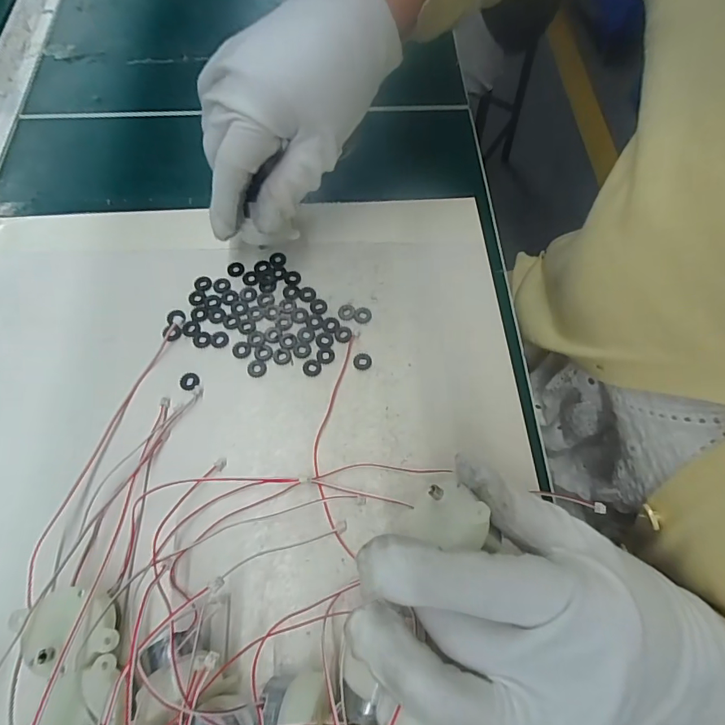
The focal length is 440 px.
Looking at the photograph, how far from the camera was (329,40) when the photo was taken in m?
0.224

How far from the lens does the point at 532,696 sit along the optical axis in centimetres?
14.9

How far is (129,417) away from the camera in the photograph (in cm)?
24.1

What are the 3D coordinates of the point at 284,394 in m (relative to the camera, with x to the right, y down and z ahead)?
(-0.044, 0.018, 0.253)

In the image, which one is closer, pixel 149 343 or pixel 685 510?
pixel 685 510

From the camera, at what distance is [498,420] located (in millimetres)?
250

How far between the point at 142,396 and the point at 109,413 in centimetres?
1.9

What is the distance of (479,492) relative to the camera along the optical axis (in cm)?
17.3

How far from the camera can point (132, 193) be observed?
309 millimetres

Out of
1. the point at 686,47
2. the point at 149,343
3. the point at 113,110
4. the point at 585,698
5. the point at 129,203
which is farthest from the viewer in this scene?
the point at 113,110

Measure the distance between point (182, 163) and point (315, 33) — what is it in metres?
0.146

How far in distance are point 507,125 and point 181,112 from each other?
3.457 feet

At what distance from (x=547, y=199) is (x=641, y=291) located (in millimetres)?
1225

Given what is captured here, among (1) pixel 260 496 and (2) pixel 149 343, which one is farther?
(2) pixel 149 343

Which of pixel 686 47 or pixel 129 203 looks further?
pixel 129 203

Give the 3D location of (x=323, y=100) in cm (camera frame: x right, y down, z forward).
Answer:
(-2.0, -13.7, 23.1)

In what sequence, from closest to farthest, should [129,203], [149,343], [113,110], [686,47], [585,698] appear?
[585,698] → [686,47] → [149,343] → [129,203] → [113,110]

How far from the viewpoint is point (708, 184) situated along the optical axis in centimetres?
17.9

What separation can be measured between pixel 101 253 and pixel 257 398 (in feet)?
0.484

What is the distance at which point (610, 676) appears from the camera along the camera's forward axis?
14.7cm

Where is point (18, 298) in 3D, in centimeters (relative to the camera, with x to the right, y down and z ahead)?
(-21.2, -4.0, 27.2)

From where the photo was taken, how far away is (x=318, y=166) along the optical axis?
0.247 metres

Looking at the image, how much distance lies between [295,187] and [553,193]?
123.5 centimetres
